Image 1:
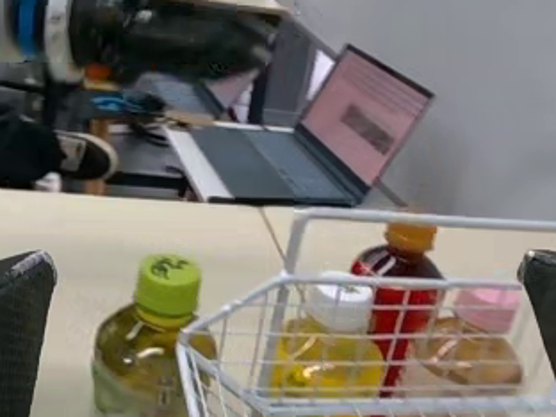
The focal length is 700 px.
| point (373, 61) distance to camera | 118 cm |
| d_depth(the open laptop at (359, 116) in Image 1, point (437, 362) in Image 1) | 80 cm |
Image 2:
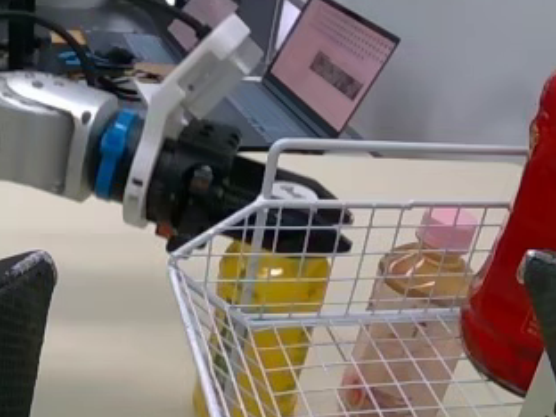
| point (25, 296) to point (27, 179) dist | 28 cm |
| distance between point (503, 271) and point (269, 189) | 9 cm |
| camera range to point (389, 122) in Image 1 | 109 cm |
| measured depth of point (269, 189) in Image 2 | 26 cm |
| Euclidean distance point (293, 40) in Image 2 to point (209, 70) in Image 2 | 98 cm |
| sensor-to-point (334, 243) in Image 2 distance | 35 cm |
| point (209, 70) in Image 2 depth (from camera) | 32 cm |
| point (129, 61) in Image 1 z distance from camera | 36 cm |
